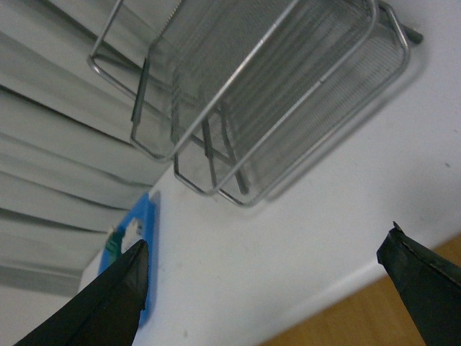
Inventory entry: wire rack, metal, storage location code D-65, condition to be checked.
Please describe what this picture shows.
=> The picture shows a metal wire rack on a white surface, with a blue object and pale, draped fabric to the left and dark gripper fingers at the lower edges.
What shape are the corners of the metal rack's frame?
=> Rounded, curved corners
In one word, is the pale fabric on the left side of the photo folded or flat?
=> Folded
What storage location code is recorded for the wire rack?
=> The recorded storage location code is D-65.
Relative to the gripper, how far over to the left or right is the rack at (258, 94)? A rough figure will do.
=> Best guess: 41 millimetres to the right.
